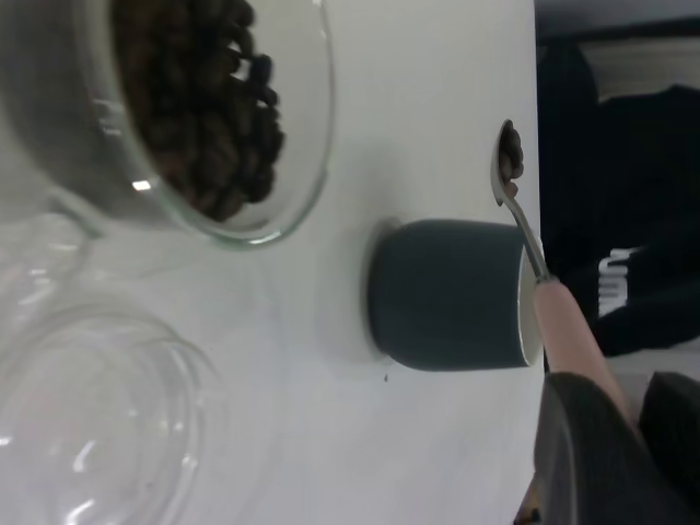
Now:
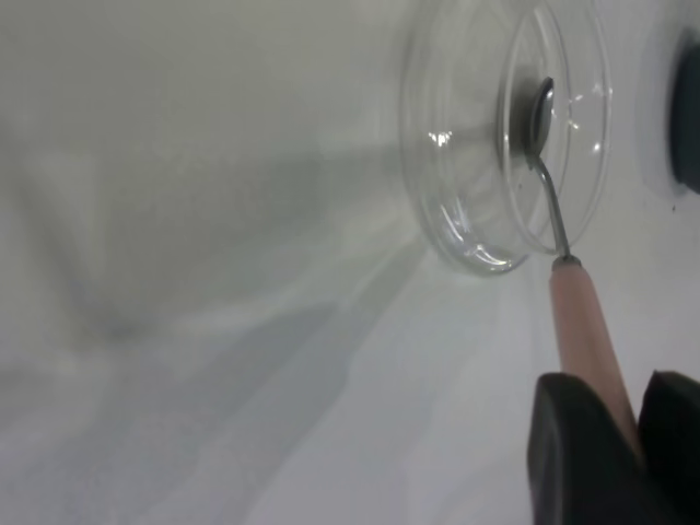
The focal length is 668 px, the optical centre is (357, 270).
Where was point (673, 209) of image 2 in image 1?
[385, 378]
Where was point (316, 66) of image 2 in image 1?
out of view
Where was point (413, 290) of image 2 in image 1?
out of view
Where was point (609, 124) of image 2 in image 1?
[277, 358]
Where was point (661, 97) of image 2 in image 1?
[349, 296]
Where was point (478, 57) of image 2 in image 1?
[66, 404]
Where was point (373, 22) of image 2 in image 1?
out of view
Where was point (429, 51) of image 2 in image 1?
out of view
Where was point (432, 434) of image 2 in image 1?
out of view
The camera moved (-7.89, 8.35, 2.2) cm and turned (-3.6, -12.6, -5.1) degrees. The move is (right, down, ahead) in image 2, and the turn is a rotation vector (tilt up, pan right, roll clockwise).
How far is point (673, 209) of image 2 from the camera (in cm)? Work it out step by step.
Same point in image 1: (385, 378)
Lens distortion: small
Without the rotation = (385, 378) rotated by (3.6, 12.6, 5.1) degrees = (527, 347)
Parallax in x = 527 − 673 = -146 px
Pixels from centre = 527 − 357 = 170 px
Depth = (focal length × move right − pixels from centre × move ahead) ÷ parallax = (668 × (-7.89) − 170 × 2.2) ÷ (-146) = (-5270.52 − 374) ÷ (-146) = -5644.52 ÷ (-146) = 38.7 cm
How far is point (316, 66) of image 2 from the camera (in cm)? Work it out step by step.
Same point in image 1: out of view, so can't triangulate
Estimated depth ≈ 14.5 cm
